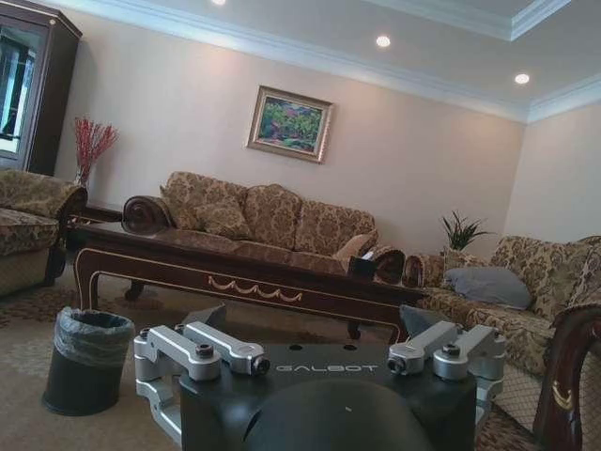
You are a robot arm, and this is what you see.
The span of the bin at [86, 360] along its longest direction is 0.34 m.
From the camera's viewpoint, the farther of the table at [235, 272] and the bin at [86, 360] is the table.
